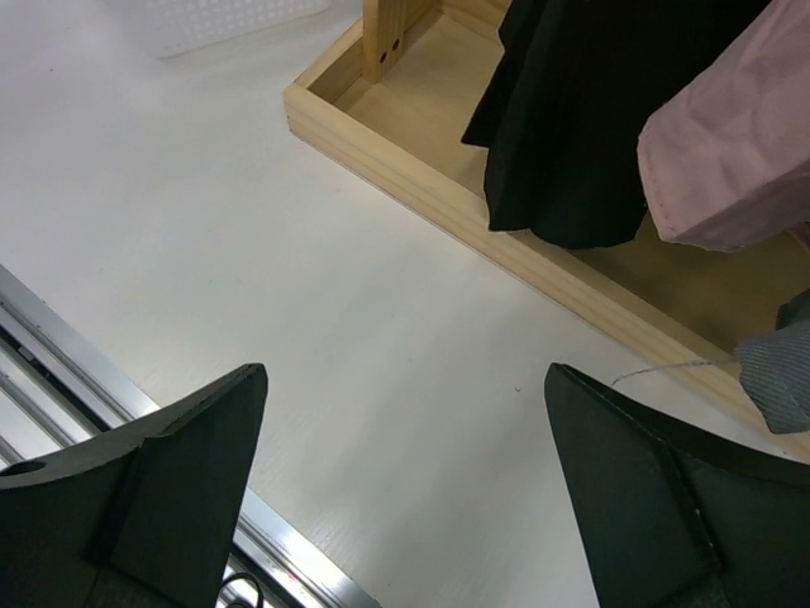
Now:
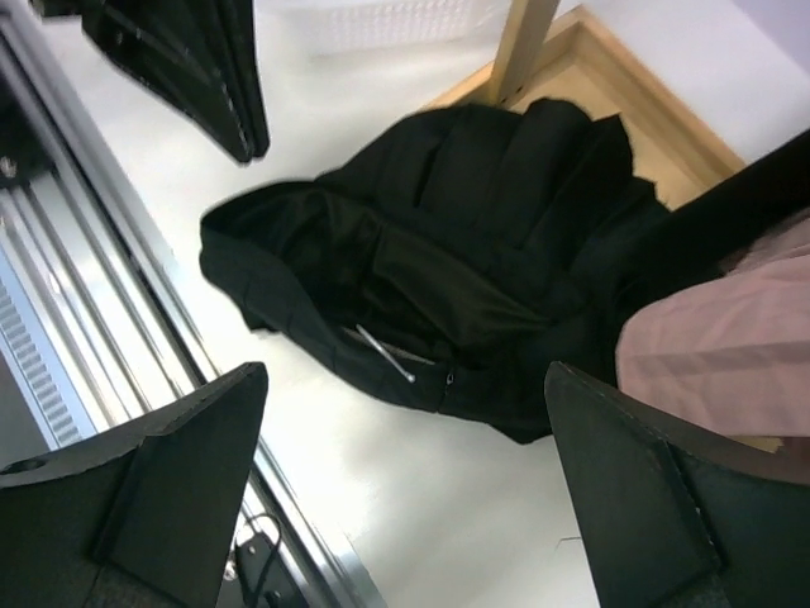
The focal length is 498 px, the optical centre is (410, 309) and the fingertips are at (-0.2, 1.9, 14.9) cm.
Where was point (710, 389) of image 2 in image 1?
[760, 123]
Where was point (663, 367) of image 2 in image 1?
[697, 128]
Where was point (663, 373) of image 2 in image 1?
[698, 137]
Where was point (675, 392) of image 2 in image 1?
[714, 152]
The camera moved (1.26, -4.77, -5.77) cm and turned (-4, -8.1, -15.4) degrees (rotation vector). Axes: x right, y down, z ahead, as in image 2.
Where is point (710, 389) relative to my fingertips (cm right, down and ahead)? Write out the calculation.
Same point in image 1: (760, 123)
Lens distortion: small
With the camera's turn undone = (760, 123) rotated by (4, 8.1, 15.4) degrees = (938, 182)
Shift in x = 938 - 710 = 228 px
Pixels from centre = 938 - 410 = 528 px
Depth = (focal length * move right - pixels from centre * move ahead) / shift = (498 * 1.26 - 528 * (-5.77)) / 228 = (627.48 - (-3046.56)) / 228 = 3674.04 / 228 = 16.1 cm
Right of the camera: about 9.9 cm
Down from the camera: about 2.6 cm
Offset = (right, down, depth) - fingertips = (9.9, 2.6, 16.1) - (-0.2, 1.9, 14.9) = (10.1, 0.7, 1.2) cm
Would the fingertips close on that exact spot? no
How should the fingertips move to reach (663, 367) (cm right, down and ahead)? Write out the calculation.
Same point in image 1: (697, 128)
Lens distortion: small
With the camera's turn undone = (697, 128) rotated by (4, 8.1, 15.4) degrees = (858, 171)
Shift in y = 171 - 367 = -196 px
Pixels from centre = 171 - 309 = -138 px
Depth = (focal length * move down - pixels from centre * move ahead) / shift = (498 * (-4.77) - (-138) * (-5.77)) / (-196) = (-2375.46 - 796.26) / (-196) = -3171.72 / (-196) = 16.2 cm
Right of the camera = (x - centre x) * depth / focal length = (663 - 410) * 16.2 / 498 = 8.2 cm
Down from the camera = (y - centre y) * depth / focal length = (367 - 309) * 16.2 / 498 = 1.9 cm
Offset = (right, down, depth) - fingertips = (8.2, 1.9, 16.2) - (-0.2, 1.9, 14.9) = (8.4, 0.0, 1.3) cm
Would the fingertips close on that exact spot? no
